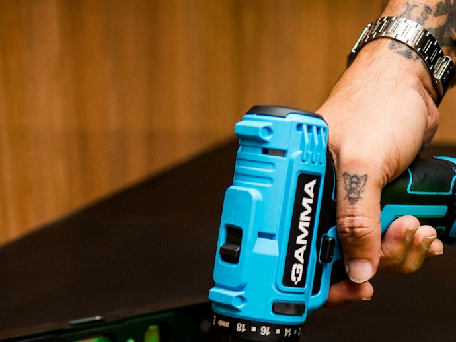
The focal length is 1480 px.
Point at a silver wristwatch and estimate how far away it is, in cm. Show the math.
Location: (412, 41)
Opposite edges: (369, 24), (453, 70)
Size in the image = √((453 - 369)² + (70 - 24)²) = 96 px
Physical size ≈ 5.7 cm
Depth = focal length × physical size / size in the image = 1480 × 5.7 / 96 = 87.9 cm
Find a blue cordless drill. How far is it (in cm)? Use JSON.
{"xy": [306, 248], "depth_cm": 77.3}
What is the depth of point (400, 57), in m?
0.87
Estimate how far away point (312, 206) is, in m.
0.77
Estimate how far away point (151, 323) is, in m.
0.88
